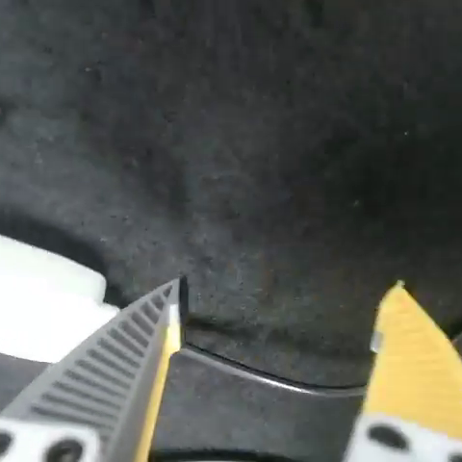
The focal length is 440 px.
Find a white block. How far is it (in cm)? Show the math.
Location: (5, 303)
Edges: (1, 352), (30, 245)
Span in the image = sqrt((30 - 1)^2 + (352 - 245)^2) = 111 px
Actual span: about 3.6 cm
Depth = focal length * actual span / span in the image = 440 * 3.6 / 111 = 14.3 cm
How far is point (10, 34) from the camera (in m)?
0.114
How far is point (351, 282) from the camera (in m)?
0.151
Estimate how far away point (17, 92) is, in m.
0.120
